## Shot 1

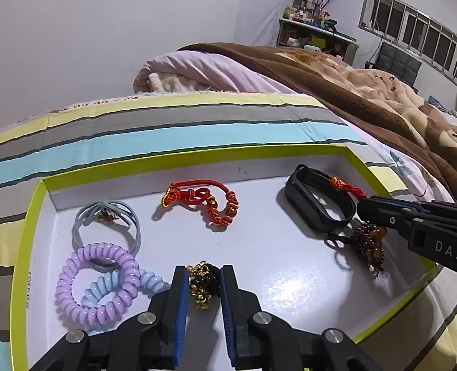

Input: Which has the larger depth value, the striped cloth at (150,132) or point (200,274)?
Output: striped cloth at (150,132)
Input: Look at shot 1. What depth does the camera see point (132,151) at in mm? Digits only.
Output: 219
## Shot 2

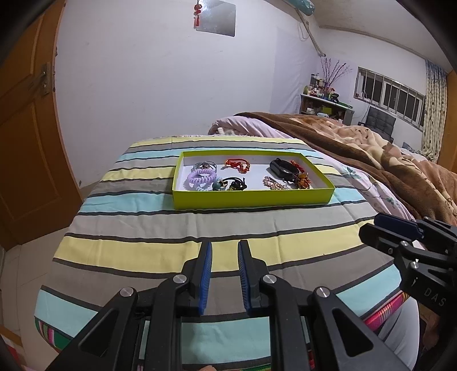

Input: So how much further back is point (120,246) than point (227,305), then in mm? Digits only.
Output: 43
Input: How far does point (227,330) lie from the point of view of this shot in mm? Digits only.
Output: 129
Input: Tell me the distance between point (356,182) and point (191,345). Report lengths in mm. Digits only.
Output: 638
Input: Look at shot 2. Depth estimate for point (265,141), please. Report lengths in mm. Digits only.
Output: 530
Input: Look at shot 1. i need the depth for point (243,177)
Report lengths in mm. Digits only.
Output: 201
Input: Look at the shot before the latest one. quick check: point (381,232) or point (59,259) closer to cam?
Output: point (59,259)
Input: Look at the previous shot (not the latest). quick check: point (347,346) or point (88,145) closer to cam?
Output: point (347,346)
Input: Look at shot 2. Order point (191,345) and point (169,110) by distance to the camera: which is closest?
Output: point (191,345)
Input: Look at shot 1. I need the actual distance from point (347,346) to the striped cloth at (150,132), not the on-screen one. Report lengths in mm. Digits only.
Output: 254
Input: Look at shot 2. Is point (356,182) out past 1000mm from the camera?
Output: no
